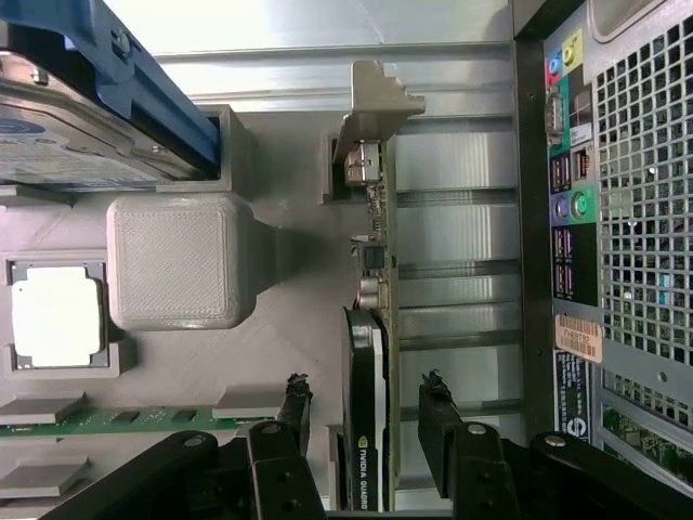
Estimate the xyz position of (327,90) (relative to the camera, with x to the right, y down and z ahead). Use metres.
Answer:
(-0.010, -0.095, 0.230)

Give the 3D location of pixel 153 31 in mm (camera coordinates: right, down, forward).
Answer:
(-103, -125, 226)

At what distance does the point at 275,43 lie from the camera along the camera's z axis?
0.749ft

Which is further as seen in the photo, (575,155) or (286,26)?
(286,26)

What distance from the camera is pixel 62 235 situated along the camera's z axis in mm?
221

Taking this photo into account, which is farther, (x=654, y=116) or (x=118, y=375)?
(x=118, y=375)

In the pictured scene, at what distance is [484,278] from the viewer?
0.776 ft

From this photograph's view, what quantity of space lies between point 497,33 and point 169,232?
0.221 meters

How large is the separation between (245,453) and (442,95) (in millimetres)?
205

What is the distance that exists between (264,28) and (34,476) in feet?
0.853

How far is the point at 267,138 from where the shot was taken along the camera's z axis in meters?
0.225

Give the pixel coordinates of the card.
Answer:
(367, 359)

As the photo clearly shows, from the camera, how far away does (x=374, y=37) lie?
0.753ft

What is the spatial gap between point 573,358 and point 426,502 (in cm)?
11.5

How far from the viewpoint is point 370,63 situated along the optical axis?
104 mm

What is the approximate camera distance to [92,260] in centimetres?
21.4

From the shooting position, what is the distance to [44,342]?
8.22 inches

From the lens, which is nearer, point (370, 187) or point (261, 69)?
point (370, 187)
